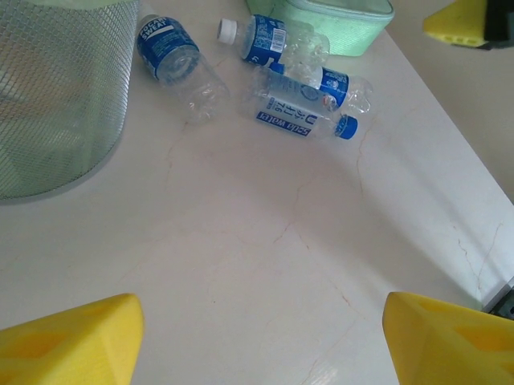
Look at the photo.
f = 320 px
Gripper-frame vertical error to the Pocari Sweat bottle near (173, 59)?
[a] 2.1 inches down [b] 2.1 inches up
[b]

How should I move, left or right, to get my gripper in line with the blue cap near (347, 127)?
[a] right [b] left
[a]

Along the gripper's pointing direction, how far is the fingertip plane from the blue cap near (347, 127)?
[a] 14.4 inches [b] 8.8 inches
[a]

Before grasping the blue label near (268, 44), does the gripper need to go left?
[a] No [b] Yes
[a]

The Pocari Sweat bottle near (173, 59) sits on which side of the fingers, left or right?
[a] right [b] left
[b]

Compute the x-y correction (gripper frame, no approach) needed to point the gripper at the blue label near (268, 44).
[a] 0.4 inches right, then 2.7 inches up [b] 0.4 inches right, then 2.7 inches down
[a]

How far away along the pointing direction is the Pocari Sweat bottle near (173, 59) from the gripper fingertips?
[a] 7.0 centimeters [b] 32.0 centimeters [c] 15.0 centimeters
[b]

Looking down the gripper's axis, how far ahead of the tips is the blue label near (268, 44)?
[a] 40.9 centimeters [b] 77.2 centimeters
[a]

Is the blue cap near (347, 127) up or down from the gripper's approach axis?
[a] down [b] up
[a]

